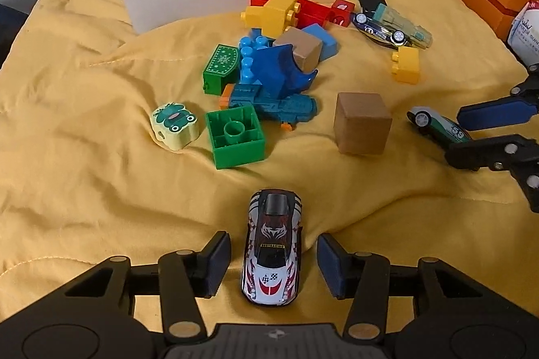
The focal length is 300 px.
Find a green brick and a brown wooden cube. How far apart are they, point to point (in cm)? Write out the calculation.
Green brick: pixel (235, 137), depth ~ 16.5 cm
Brown wooden cube: pixel (361, 123), depth ~ 16.3 cm
Difference across the image ~ 7.0 cm
Depth difference = 16.5 - 16.3 = 0.2 cm
Distance = sqrt(difference across the image**2 + depth difference**2) = sqrt(7.0**2 + 0.2**2) = 7.0 cm
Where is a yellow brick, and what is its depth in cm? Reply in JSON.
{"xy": [406, 66], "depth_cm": 21.1}
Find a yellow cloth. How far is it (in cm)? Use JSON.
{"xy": [71, 188], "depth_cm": 16.1}
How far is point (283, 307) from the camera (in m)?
0.131
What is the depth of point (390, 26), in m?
0.231
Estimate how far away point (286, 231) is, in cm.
13.9
